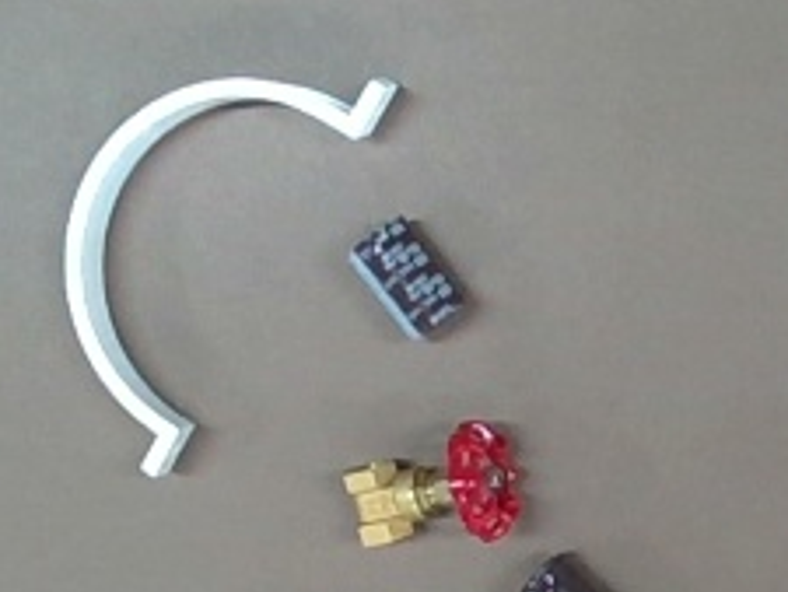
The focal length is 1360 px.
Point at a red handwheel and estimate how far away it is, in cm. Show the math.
Pixel: (478, 453)
Opposite edges: (465, 421), (502, 534)
Apparent size = sqrt((502 - 465)^2 + (534 - 421)^2) = 119 px
Real size: about 5.0 cm
Distance from the camera = focal length * real size / apparent size = 1360 * 5.0 / 119 = 57.1 cm
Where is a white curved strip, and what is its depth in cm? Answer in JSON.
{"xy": [355, 120], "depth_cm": 56.4}
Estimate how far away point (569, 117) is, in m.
0.581
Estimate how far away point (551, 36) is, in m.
0.575
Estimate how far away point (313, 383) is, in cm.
60.9
